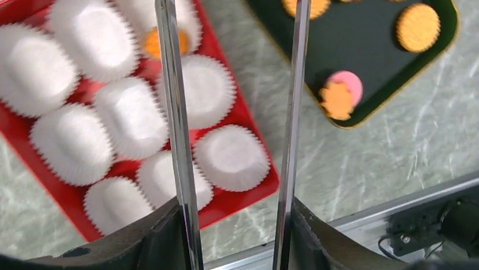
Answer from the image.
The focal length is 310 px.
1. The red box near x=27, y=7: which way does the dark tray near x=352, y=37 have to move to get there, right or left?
left
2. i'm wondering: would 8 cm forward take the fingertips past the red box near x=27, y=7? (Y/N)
N
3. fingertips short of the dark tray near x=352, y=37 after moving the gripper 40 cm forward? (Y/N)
N
